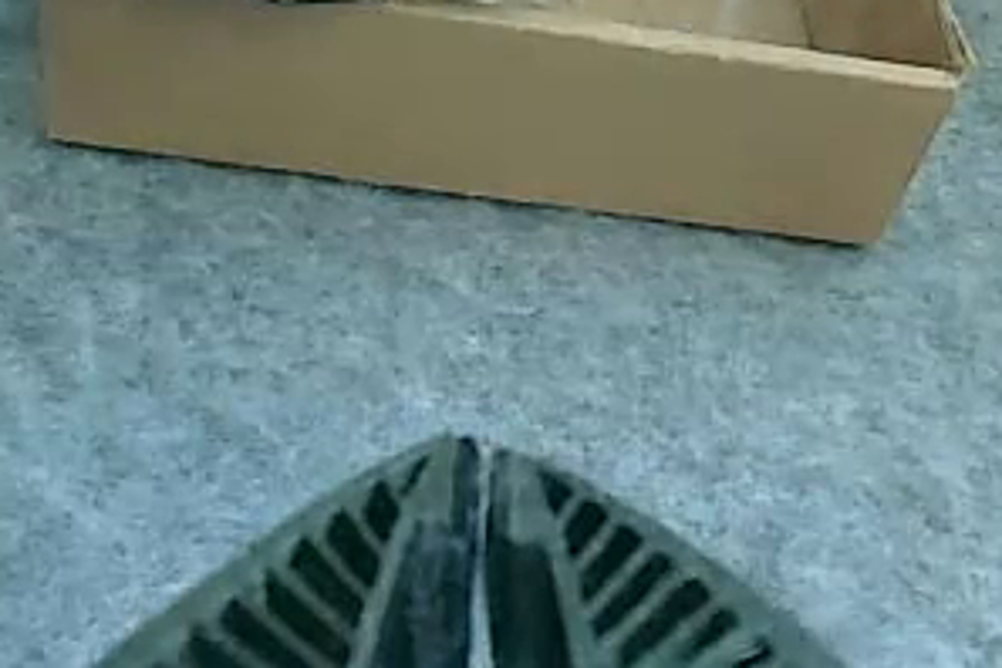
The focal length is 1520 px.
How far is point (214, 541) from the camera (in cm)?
20.9
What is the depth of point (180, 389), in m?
0.23
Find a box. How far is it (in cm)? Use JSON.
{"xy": [794, 129], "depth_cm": 26.1}
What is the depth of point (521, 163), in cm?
26.3
